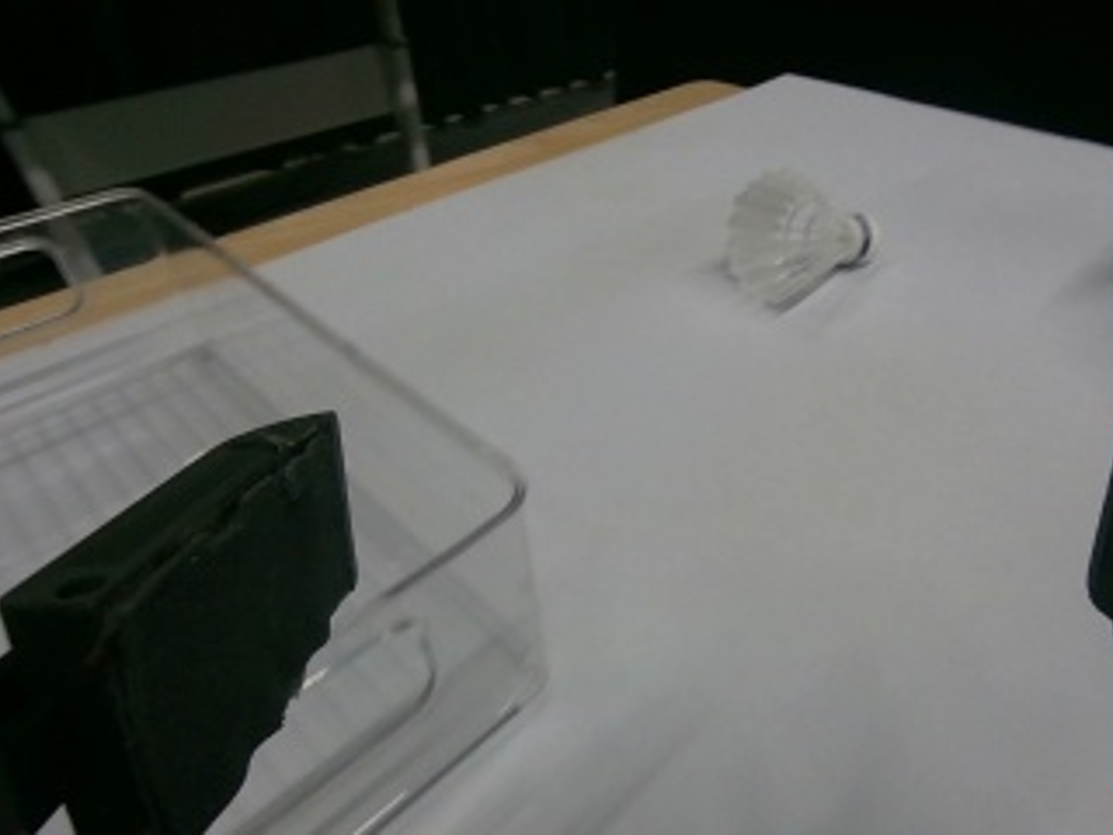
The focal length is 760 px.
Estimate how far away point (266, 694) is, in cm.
7.3
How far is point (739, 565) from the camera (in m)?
0.251
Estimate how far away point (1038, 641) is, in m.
0.229
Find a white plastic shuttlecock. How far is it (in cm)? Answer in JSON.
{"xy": [794, 238], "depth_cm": 38.2}
